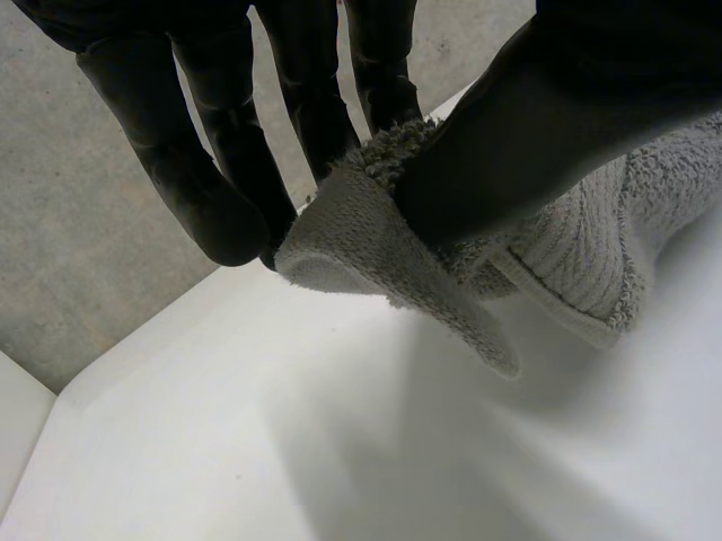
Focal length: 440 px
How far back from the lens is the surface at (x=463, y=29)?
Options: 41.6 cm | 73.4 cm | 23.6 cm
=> 73.4 cm
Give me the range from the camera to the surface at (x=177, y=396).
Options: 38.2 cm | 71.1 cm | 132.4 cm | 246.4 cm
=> 38.2 cm
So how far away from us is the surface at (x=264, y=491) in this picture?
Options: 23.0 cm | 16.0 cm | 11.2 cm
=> 23.0 cm
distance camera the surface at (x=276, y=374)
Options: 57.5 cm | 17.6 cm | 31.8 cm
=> 31.8 cm
